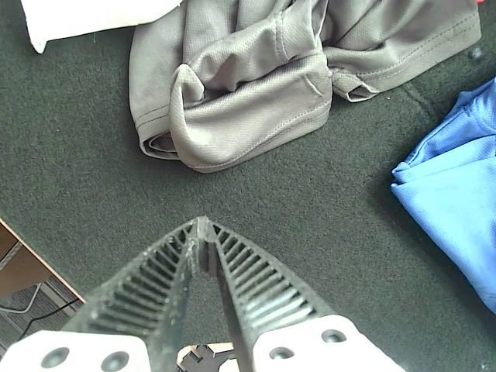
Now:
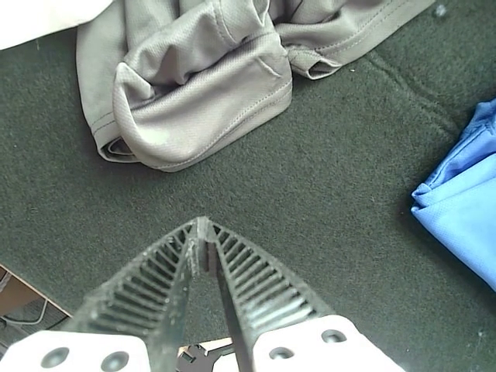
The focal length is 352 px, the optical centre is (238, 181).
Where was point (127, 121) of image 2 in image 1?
[179, 118]
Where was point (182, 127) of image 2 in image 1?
[225, 131]
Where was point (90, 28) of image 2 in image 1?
[149, 29]
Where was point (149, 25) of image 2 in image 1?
[206, 33]
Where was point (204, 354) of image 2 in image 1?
[212, 356]
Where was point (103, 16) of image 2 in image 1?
[164, 20]
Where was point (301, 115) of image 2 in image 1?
[334, 133]
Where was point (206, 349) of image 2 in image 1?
[214, 351]
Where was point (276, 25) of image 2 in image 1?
[324, 48]
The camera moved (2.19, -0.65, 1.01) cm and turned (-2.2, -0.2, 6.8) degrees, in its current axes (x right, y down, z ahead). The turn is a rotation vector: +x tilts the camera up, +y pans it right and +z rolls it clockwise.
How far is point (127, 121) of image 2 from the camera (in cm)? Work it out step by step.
Match in image 1: (179, 118)
Lens distortion: small
With the camera's turn undone = (179, 118) rotated by (2.2, 0.2, -6.8) degrees = (172, 111)
Shift in x = 172 − 127 = 45 px
Pixels from centre = 172 − 238 = -66 px
Depth = (focal length × move right − pixels from centre × move ahead) ÷ shift = (352 × 2.19 − (-66) × 1.01) ÷ 45 = (770.88 − (-66.66)) ÷ 45 = 837.54 ÷ 45 = 18.6 cm
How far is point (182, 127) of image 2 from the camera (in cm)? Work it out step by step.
Match in image 1: (225, 131)
Lens distortion: small
With the camera's turn undone = (225, 131) rotated by (2.2, 0.2, -6.8) degrees = (219, 119)
Shift in x = 219 − 182 = 37 px
Pixels from centre = 219 − 238 = -19 px
Depth = (focal length × move right − pixels from centre × move ahead) ÷ shift = (352 × 2.19 − (-19) × 1.01) ÷ 37 = (770.88 − (-19.19)) ÷ 37 = 790.07 ÷ 37 = 21.4 cm
